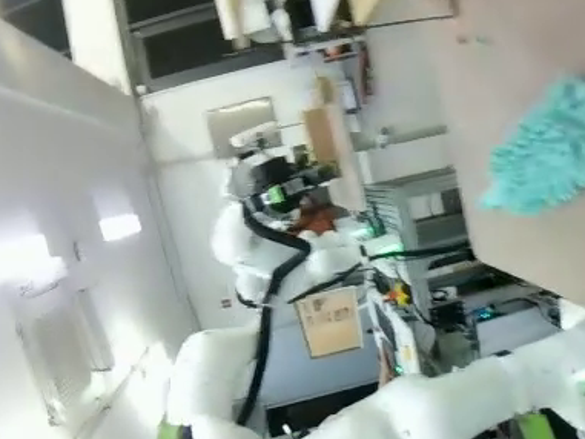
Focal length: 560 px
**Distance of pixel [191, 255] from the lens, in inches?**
About 216.0 inches.

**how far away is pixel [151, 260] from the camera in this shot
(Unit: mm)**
Looks like 4561 millimetres.

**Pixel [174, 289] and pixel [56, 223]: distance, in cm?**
My estimate is 200.3 centimetres.

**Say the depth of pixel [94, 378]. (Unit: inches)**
Approximately 115.6 inches.

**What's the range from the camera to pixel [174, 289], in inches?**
About 194.4 inches from the camera.

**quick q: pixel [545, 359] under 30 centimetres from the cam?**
no

